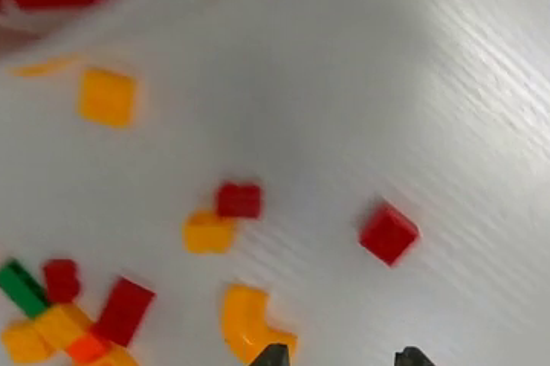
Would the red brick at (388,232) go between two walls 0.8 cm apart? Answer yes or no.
No.

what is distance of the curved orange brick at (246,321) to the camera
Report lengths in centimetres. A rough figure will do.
Its depth is about 24 cm.

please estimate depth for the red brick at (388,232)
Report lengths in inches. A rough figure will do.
9 in from the camera.

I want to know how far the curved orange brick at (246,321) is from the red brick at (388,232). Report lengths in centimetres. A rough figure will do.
Just about 7 cm.

